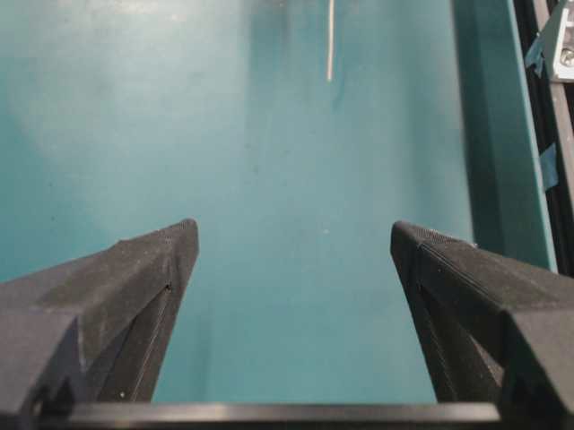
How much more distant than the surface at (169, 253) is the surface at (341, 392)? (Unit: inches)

3.5

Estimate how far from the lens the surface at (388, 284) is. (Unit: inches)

9.8

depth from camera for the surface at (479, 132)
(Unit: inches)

11.2

